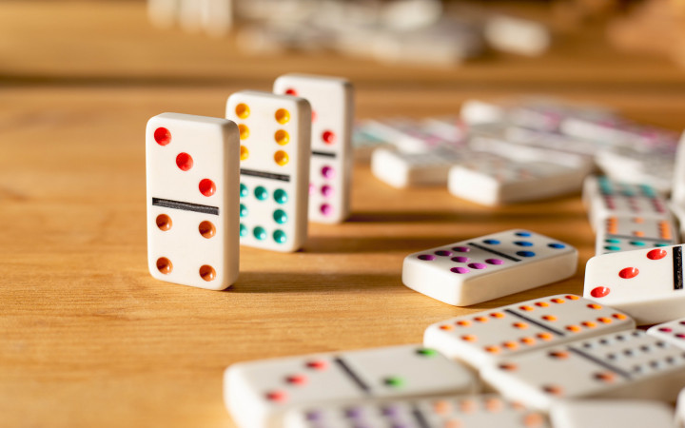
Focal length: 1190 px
What does the black dividing line on domino at (185,205) measure lengthwise? I need it in cm.
1.9 cm
What does the domino lying flat at (522,328) measure lengthwise? I need it in cm.
5.4 cm
Between the domino lying flat at (522,328) and the black dividing line on domino at (185,205), what's the distance? I need it in cm.
10.1 cm
Find the depth of the black dividing line on domino at (185,205). I need it in cm.
33.9 cm
